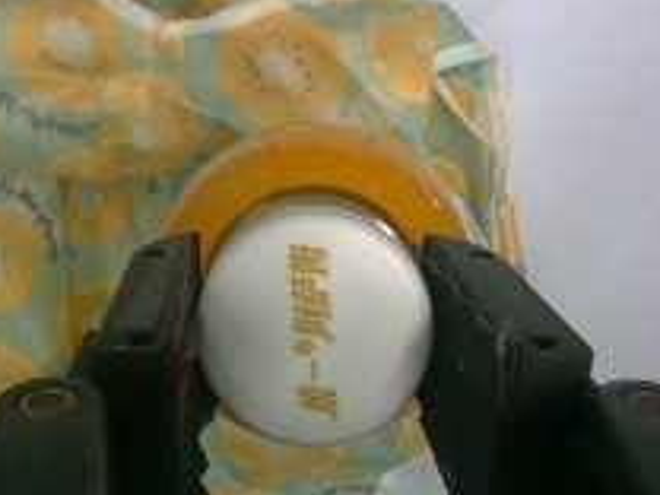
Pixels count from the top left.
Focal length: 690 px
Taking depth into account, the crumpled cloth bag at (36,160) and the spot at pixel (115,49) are 0.05 meters apart.
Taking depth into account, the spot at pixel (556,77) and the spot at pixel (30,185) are 0.23 meters apart.
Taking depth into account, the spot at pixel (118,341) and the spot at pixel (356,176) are 0.05 meters apart.
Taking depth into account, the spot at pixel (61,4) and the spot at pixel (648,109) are 0.25 meters apart.
